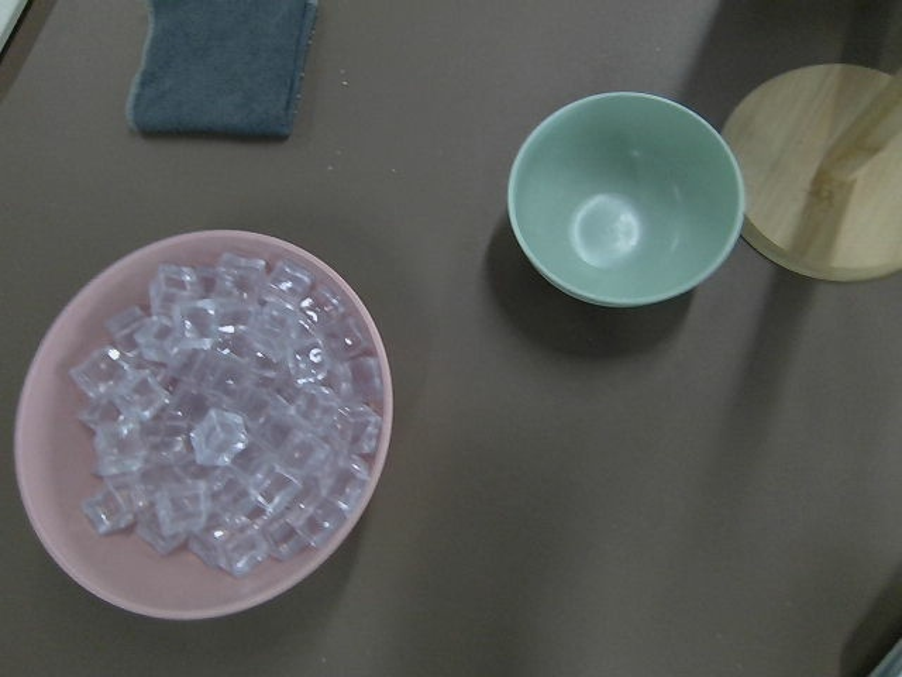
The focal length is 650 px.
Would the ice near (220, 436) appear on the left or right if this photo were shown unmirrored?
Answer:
left
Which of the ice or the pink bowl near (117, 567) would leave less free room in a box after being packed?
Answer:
the pink bowl
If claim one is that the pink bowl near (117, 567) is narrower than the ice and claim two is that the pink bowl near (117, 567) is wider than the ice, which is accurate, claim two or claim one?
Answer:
claim two
